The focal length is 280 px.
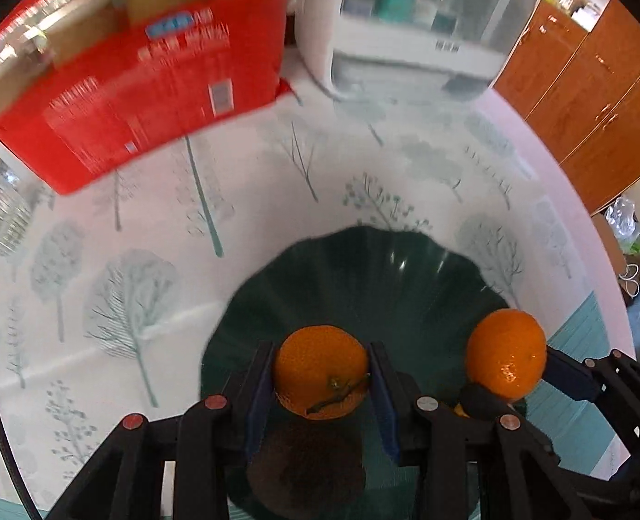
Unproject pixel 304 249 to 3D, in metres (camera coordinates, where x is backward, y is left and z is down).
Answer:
(-0.188, 0.011, -0.007)

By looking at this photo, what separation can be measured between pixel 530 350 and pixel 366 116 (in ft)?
0.919

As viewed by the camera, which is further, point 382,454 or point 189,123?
point 189,123

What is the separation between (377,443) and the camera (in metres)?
0.161

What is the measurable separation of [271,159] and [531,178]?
13.22 inches

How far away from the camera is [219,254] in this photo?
0.208m

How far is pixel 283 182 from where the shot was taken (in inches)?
9.43

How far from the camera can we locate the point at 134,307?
18.4 cm

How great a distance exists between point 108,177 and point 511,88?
78.42 inches

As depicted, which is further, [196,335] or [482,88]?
[482,88]

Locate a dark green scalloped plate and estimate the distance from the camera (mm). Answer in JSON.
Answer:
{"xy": [388, 270], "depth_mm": 200}

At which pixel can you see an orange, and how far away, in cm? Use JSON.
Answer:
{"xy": [321, 372], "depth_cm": 9.5}

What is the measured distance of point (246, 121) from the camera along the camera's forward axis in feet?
0.875

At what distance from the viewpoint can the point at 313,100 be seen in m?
0.290

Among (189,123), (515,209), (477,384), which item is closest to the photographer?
(477,384)

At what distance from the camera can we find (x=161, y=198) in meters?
0.222

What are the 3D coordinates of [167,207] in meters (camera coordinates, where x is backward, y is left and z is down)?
(-0.219, 0.132, -0.047)

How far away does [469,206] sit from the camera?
0.837 ft

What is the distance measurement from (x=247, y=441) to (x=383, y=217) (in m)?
0.206

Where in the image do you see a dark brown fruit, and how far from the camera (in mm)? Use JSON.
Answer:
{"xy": [305, 473], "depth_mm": 110}

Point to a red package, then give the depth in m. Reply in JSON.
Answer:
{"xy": [143, 85], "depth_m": 0.166}
